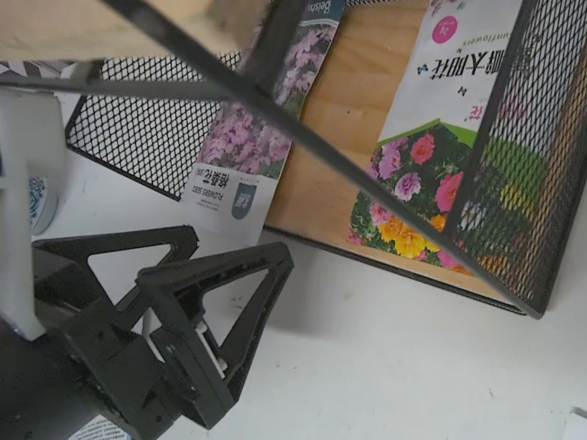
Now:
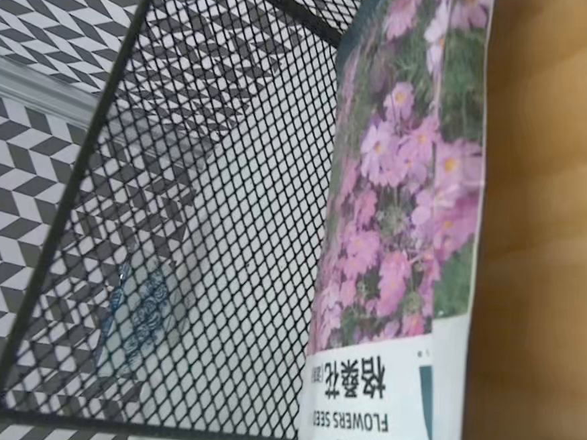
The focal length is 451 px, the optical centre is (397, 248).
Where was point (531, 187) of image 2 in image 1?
[290, 169]
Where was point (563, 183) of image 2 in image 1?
[298, 171]
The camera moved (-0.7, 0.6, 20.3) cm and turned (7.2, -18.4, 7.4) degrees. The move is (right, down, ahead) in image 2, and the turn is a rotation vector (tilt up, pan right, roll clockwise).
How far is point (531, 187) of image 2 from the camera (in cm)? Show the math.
In image 1: (290, 169)
Lens distortion: small
Without the rotation = (290, 169) rotated by (-7.2, 18.4, -7.4) degrees = (432, 233)
Disparity in x = 432 − 531 = -99 px
Pixels from centre = 432 − 397 = 35 px
Depth = (focal length × move right − pixels from centre × move ahead) ÷ disparity = (451 × (-0.7) − 35 × 20.3) ÷ (-99) = (-315.7 − 710.5) ÷ (-99) = -1026.2 ÷ (-99) = 10.4 cm
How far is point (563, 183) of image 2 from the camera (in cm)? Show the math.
In image 1: (298, 171)
Lens distortion: small
Without the rotation = (298, 171) rotated by (-7.2, 18.4, -7.4) degrees = (439, 233)
Disparity in x = 439 − 563 = -124 px
Pixels from centre = 439 − 397 = 42 px
Depth = (focal length × move right − pixels from centre × move ahead) ÷ disparity = (451 × (-0.7) − 42 × 20.3) ÷ (-124) = (-315.7 − 852.6) ÷ (-124) = -1168.3 ÷ (-124) = 9.4 cm
